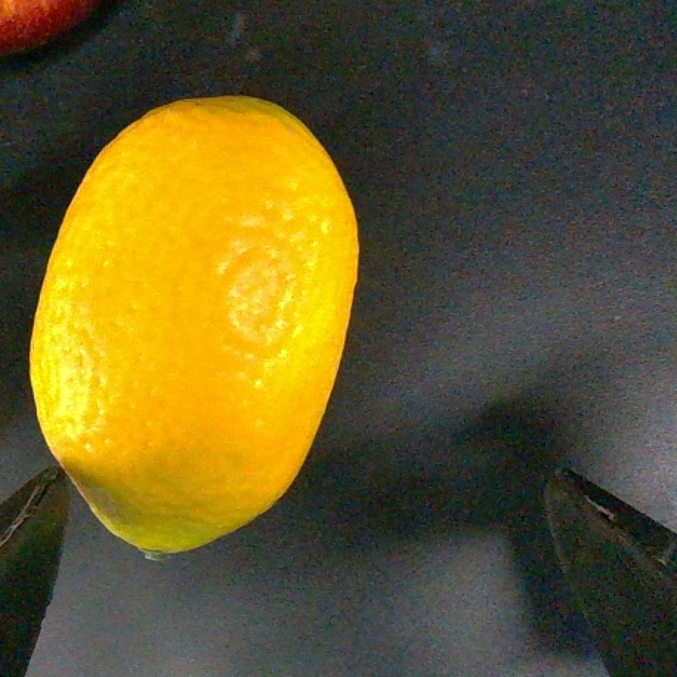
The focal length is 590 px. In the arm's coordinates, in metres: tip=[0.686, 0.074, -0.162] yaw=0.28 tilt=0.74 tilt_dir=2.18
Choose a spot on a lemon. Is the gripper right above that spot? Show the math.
Lemon: pixel (195, 315)
Spot straight below the gripper: (300, 490)
Gap right in the picture ≈ -0.011 m
Gap up in the picture ≈ 0.025 m
Picture right, in the arm's axes = (cos(yaw), sin(yaw)) = (cos(0.28), sin(0.28)) = (0.961, 0.276)
Picture up, in the arm's axes = (-sin(yaw), cos(yaw)) = (-0.276, 0.961)
Move = gap right * picture right + gap up * picture up = -0.011 * (0.961, 0.276) + 0.025 * (-0.276, 0.961) = (-0.017, 0.021) m
Goal = tip + move = (0.686, 0.074) + (-0.017, 0.021) = (0.669, 0.095) m
Length of the move = sqrt((-0.017)^2 + 0.021^2) = 0.027 m
Lined up (within 0.02 m)? 0.027 >= 0.02, so no
